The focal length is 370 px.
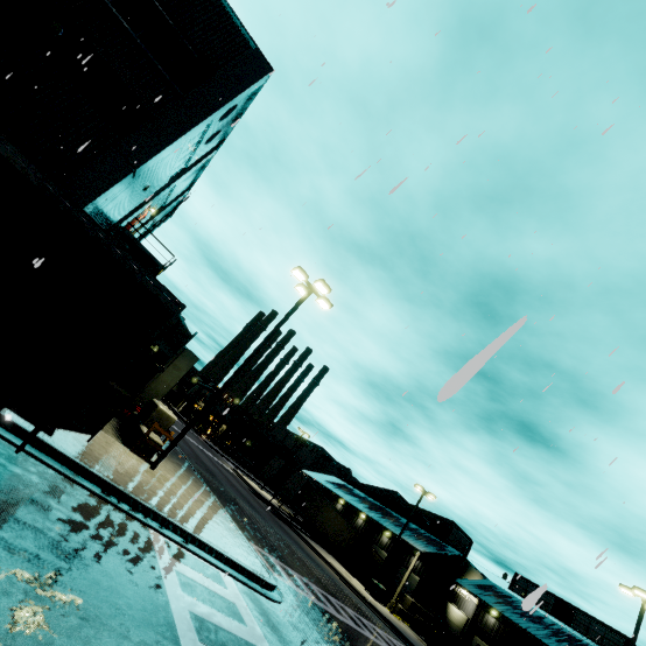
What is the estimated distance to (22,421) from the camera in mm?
8608

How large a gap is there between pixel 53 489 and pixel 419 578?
4182 cm

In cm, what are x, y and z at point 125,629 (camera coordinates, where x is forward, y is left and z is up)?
(503, 271, -423)

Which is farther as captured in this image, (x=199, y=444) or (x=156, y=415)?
(x=199, y=444)

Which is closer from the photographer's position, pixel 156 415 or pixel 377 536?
pixel 156 415

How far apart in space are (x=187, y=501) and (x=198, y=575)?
4.85 m

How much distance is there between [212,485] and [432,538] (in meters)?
27.8

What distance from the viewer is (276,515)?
36.8 m

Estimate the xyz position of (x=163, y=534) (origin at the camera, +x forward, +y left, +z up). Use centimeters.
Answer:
(924, 398, -534)

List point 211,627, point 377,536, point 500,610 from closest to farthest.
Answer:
point 211,627 < point 500,610 < point 377,536

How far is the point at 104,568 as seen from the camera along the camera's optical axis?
6.04 metres

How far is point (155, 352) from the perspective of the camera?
704 centimetres

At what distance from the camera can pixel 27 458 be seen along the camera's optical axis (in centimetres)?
775

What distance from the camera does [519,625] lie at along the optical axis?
29.6 metres

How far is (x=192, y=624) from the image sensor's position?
6.40 m

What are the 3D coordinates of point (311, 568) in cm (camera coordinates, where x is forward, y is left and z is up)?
(2215, 65, -1504)

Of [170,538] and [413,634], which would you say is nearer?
[170,538]

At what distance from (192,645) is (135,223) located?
83.0ft

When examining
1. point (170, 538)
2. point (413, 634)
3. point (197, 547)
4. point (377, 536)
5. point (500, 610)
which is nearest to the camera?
point (170, 538)

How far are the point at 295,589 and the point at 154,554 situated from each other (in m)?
8.77

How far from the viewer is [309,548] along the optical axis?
31333mm

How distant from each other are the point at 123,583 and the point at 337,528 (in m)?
37.3

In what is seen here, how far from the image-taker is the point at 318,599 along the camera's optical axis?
51.0ft
